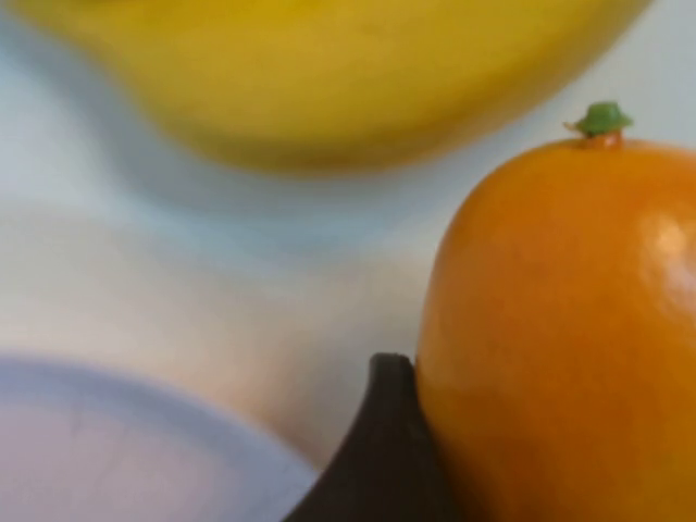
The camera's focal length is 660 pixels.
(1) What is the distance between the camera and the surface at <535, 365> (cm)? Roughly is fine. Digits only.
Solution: 8
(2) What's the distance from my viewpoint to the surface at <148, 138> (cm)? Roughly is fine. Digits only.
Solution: 15
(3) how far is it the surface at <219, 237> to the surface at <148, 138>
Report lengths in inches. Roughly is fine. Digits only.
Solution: 1
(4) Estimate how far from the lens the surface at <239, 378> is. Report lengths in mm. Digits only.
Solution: 163
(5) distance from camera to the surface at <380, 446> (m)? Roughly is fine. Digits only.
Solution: 0.09
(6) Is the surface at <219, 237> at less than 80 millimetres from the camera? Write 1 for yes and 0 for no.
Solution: 0
